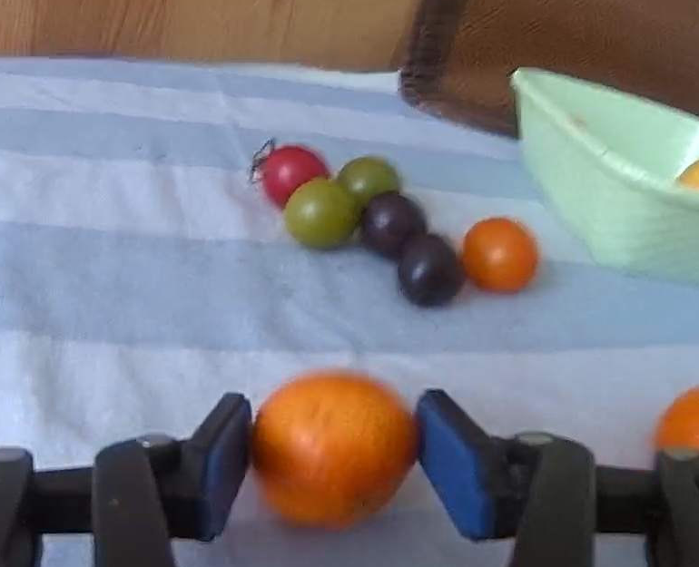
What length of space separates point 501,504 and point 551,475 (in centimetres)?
1.5

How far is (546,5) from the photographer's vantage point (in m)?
0.487

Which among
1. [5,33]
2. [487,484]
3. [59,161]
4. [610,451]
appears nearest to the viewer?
[487,484]

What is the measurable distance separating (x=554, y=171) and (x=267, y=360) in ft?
0.690

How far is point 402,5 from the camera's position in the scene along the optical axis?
0.473 m

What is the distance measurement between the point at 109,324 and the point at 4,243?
0.185 ft

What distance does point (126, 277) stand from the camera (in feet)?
0.719

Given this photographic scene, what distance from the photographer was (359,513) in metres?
0.138

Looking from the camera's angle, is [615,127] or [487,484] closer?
[487,484]

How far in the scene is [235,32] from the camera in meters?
0.451

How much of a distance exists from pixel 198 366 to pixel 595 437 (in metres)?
0.128

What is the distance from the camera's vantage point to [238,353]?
0.202 m

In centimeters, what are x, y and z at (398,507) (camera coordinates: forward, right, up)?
(16.8, 1.3, -5.8)

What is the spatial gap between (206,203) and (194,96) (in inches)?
5.71

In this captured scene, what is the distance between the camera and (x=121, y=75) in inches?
15.61

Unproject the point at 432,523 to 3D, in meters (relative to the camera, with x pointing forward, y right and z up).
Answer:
(0.166, 0.021, -0.062)

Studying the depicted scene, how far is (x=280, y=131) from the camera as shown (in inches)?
14.30

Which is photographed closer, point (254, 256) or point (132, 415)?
point (132, 415)

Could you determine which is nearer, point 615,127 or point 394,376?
point 394,376

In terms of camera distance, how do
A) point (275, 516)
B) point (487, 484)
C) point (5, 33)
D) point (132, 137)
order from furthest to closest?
1. point (5, 33)
2. point (132, 137)
3. point (275, 516)
4. point (487, 484)

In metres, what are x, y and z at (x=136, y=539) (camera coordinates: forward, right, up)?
(0.074, -0.025, -0.031)

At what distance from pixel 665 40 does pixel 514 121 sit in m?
0.204

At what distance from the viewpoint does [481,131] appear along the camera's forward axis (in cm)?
46.4
